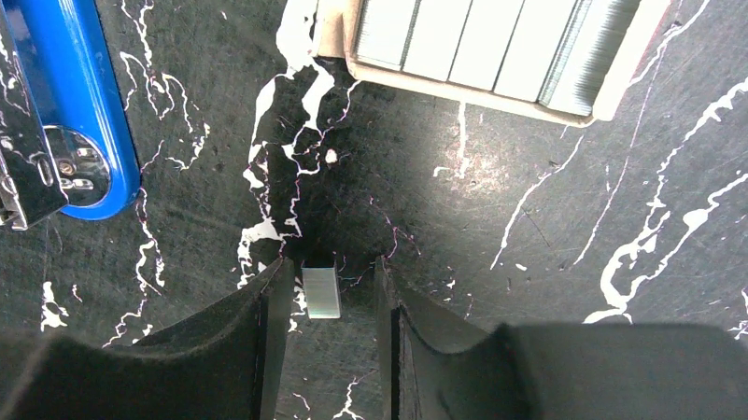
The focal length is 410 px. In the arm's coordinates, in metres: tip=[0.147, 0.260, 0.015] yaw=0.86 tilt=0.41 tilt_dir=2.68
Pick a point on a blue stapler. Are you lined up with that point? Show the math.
Blue stapler: at (45, 153)
Spot straight below the gripper: (331, 266)
Error right in the image ≈ -0.077 m
Error up in the image ≈ 0.048 m
Image right, in the arm's axes = (cos(yaw), sin(yaw)) = (cos(0.86), sin(0.86)) = (0.652, 0.758)
Image up, in the arm's axes = (-sin(yaw), cos(yaw)) = (-0.758, 0.652)
Move = error right * image right + error up * image up = -0.077 * (0.652, 0.758) + 0.048 * (-0.758, 0.652) = (-0.087, -0.027) m
Target = tip + move = (0.147, 0.260) + (-0.087, -0.027) = (0.060, 0.233) m
Distance to move = sqrt((-0.087)^2 + (-0.027)^2) = 0.091 m
Lined up (within 0.02 m)? 0.091 >= 0.02, so no
